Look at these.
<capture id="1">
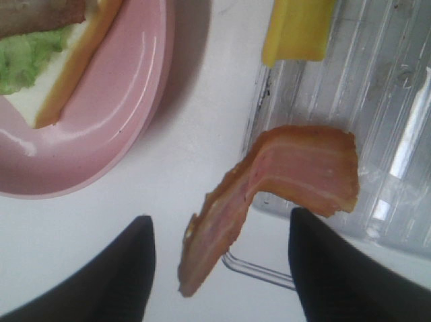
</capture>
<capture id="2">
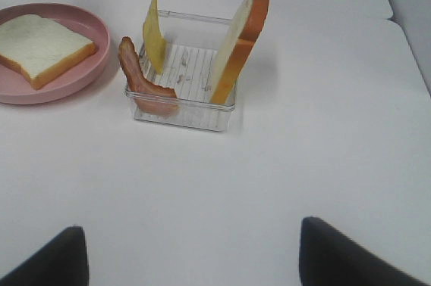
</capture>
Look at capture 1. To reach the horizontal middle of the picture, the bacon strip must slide left.
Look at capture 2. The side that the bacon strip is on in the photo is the left.
